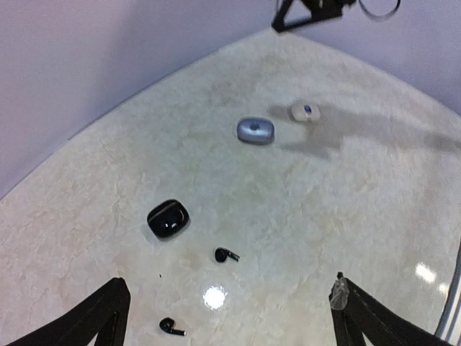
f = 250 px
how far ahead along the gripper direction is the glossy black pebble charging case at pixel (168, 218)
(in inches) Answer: Roughly 7.5 in.
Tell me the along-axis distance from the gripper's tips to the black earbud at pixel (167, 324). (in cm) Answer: Close to 8.0 cm.
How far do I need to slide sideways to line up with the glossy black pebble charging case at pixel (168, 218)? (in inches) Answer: Something like 3.1 in left.
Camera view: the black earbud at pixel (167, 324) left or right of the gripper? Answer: The black earbud at pixel (167, 324)? left.
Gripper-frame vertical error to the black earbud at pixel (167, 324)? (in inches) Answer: Go 6.9 in down.
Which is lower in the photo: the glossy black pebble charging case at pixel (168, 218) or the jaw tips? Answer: In the photo, the jaw tips appear lower than the glossy black pebble charging case at pixel (168, 218).
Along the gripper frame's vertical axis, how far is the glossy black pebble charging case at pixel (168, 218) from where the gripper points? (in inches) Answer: The gripper should go 3.9 in down.
